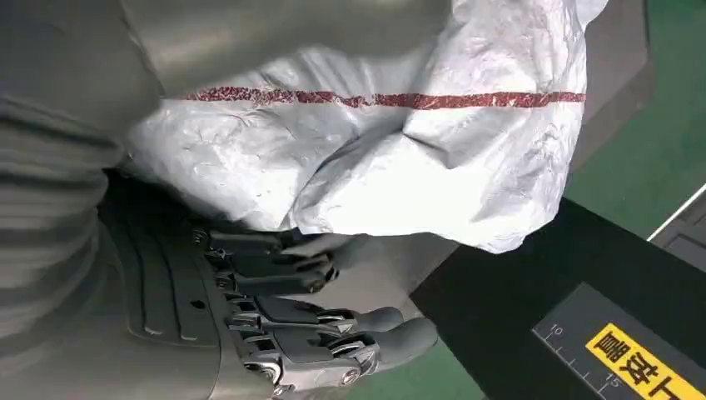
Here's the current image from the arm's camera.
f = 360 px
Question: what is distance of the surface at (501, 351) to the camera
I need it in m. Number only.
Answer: 0.237

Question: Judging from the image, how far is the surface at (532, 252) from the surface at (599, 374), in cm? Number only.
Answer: 8.3

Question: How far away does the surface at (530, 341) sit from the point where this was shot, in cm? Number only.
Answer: 22.9

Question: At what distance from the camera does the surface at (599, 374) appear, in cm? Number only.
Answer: 20.2

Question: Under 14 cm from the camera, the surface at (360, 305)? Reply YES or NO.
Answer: NO

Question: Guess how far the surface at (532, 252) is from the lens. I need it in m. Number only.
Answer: 0.256

